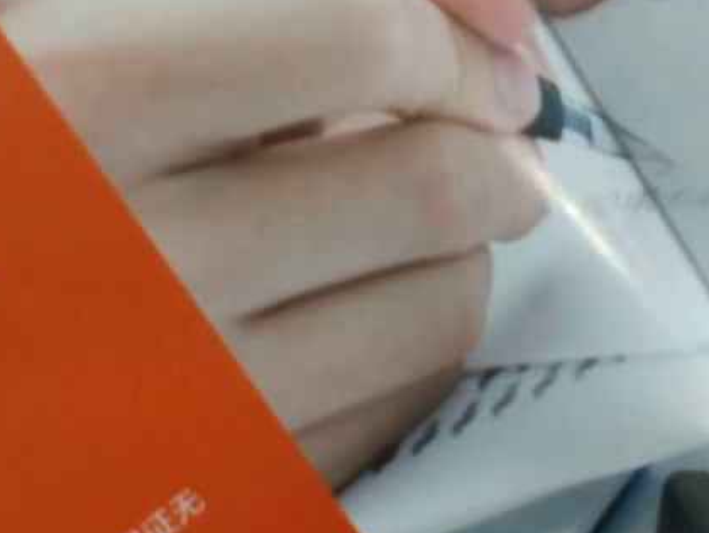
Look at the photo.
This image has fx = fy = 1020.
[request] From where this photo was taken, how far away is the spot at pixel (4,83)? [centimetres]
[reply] ~7.7 cm
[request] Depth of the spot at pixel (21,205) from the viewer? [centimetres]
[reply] ~7.7 cm
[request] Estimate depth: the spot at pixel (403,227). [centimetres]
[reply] ~10.8 cm
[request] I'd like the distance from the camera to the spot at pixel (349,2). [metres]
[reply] ~0.097 m
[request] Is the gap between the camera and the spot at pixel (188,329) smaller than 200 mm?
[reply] Yep
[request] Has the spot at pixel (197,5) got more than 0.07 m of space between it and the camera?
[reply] Yep
